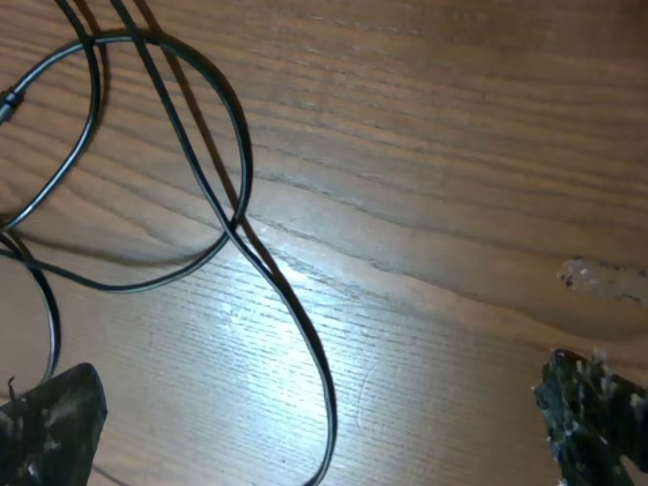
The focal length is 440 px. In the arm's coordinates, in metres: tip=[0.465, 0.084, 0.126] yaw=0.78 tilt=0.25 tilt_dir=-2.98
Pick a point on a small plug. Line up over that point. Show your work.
Small plug: pixel (8, 100)
Going straight down, the gripper lands at: (365, 238)
Gap right in the picture ≈ -0.197 m
Gap up in the picture ≈ 0.067 m
Picture right, in the arm's axes = (cos(yaw), sin(yaw)) = (cos(0.78), sin(0.78)) = (0.711, 0.703)
Picture up, in the arm's axes = (-sin(yaw), cos(yaw)) = (-0.703, 0.711)
Move = gap right · picture right + gap up · picture up = -0.197 · (0.711, 0.703) + 0.067 · (-0.703, 0.711) = (-0.187, -0.091) m
New position = tip + move = (0.465, 0.084) + (-0.187, -0.091) = (0.278, -0.007) m
Length of the move = √((-0.187)² + (-0.091)²) = 0.208 m
Lined up before the move (within 0.02 m)? 0.208 ≥ 0.02, so no
